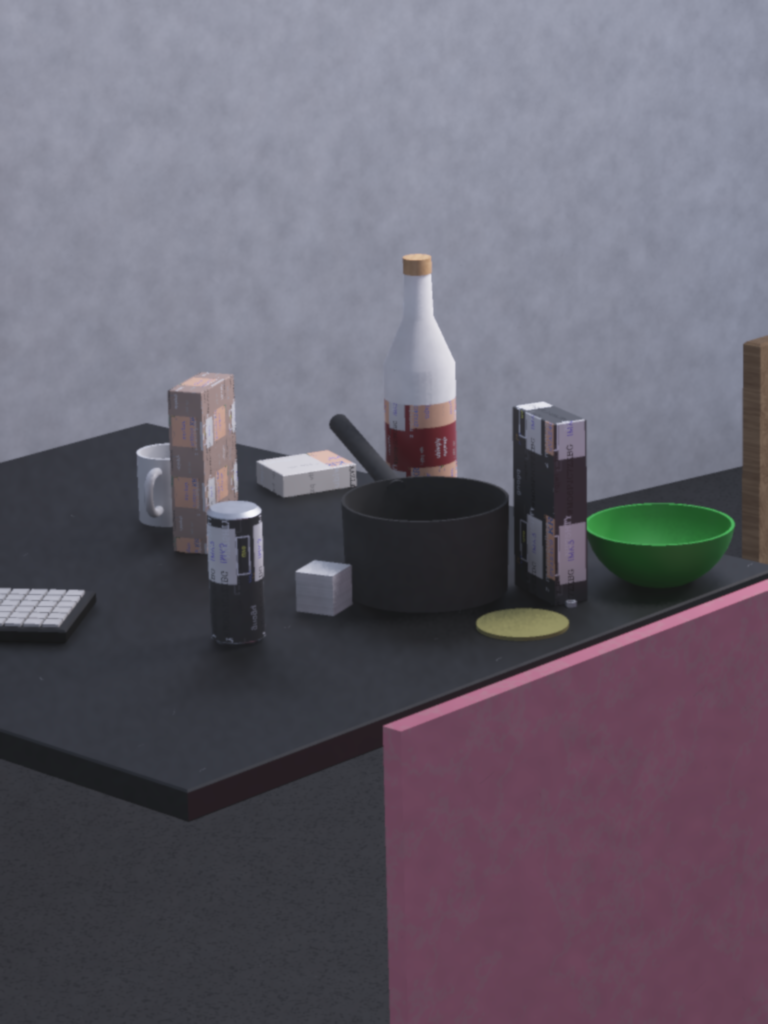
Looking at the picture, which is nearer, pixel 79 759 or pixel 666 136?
pixel 79 759

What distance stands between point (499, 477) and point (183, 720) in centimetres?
382.1

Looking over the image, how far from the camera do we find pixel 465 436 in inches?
270.31

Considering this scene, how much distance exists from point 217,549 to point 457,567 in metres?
0.257

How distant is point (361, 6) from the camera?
6.494 meters

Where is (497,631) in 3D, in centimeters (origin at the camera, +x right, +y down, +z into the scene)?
(11.1, 11.6, 336.7)

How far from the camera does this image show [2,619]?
3.398m

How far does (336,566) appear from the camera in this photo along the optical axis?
3460mm

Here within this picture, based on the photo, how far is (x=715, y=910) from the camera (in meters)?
3.127

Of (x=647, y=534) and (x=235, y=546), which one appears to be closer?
(x=235, y=546)

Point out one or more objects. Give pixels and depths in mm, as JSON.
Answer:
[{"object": "bowl", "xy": [659, 542], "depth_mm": 3586}, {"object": "block", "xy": [323, 588], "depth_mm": 3437}]

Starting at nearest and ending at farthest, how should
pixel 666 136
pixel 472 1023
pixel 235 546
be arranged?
pixel 472 1023, pixel 235 546, pixel 666 136

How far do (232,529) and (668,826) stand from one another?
1.784 ft

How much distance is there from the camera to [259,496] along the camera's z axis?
3.867m

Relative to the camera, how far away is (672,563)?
136.19 inches

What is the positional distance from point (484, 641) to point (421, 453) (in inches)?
14.20

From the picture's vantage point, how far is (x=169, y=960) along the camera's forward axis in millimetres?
4887

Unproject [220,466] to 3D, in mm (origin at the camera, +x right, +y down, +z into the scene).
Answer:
(-173, -48, 3668)
